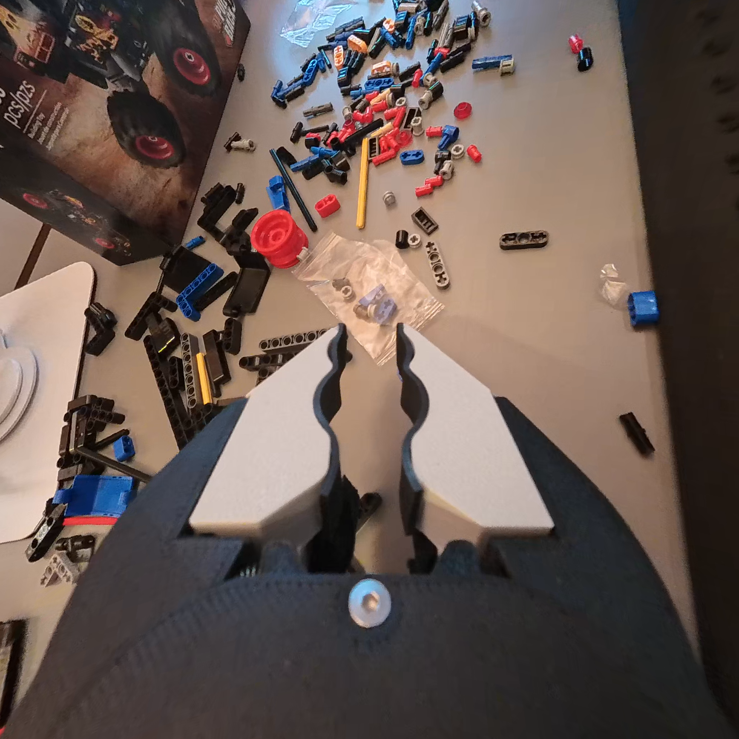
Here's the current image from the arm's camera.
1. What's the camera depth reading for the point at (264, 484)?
7.1 centimetres
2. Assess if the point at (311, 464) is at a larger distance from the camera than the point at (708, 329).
no
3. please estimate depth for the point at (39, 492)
24.1 centimetres
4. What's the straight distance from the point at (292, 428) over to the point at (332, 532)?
9.7 centimetres
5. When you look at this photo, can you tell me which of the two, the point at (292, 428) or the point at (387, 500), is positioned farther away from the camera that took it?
the point at (387, 500)
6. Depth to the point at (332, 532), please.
16.0 centimetres
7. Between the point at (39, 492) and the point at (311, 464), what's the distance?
28.0 centimetres
